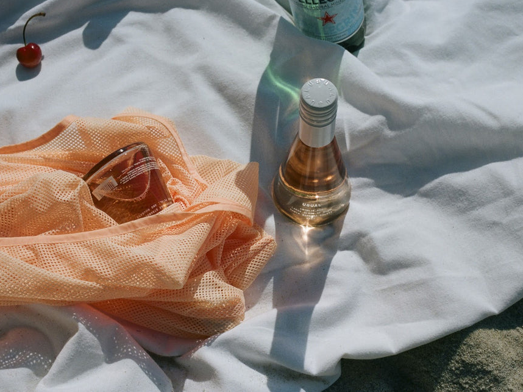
To grasp the silver bottle cap located at (317, 112), what opening width is needed? Use metres.
0.026 meters.
Give the true size of the silver bottle cap located at (317, 112) along its longest axis. Use metres.
0.049 meters.
Does the cherry located at (29, 49) stretch wider than 0.01 meters? Answer yes or no.
Yes.
Hey, which is nearer the camera, the cherry located at (29, 49) or the silver bottle cap located at (317, 112)?
The silver bottle cap.
